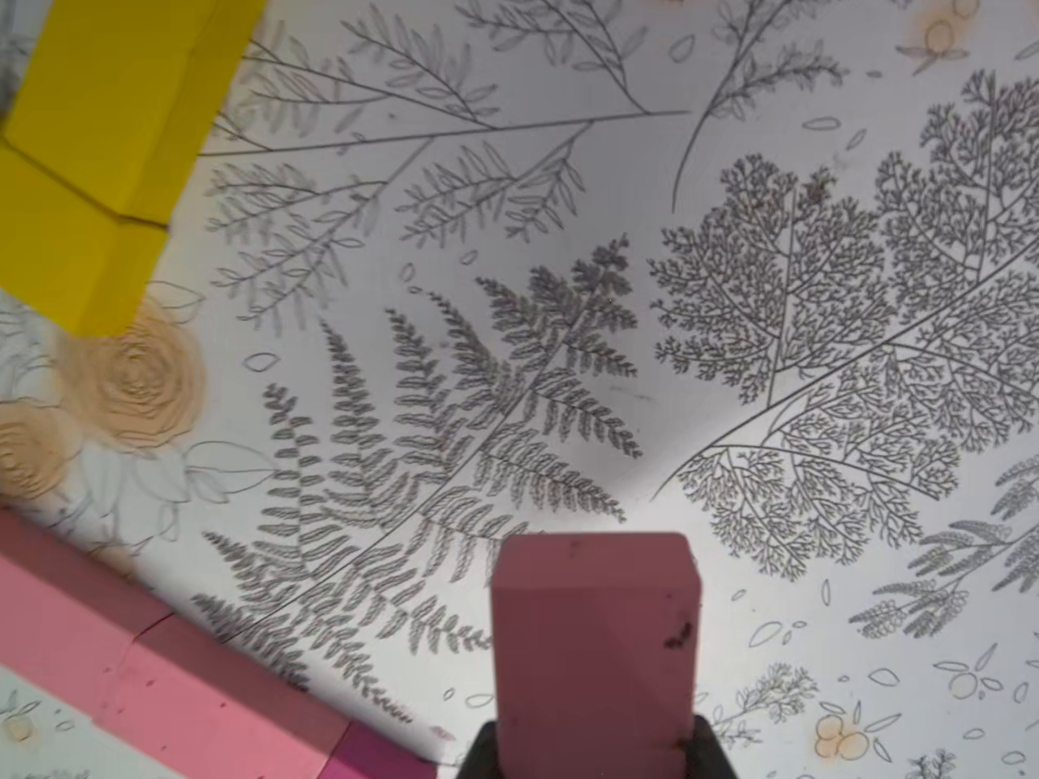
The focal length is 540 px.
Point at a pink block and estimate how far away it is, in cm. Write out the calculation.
Position in the image: (595, 600)
Edge pixels: (498, 728), (692, 723)
Size in pixels = √((692 − 498)² + (728 − 723)²) = 194 px
Physical size ≈ 2.7 cm
Distance = focal length × physical size ÷ size in pixels = 540 × 2.7 ÷ 194 = 7.5 cm
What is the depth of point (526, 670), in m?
0.075
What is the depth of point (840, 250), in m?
0.143
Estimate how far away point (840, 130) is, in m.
0.138
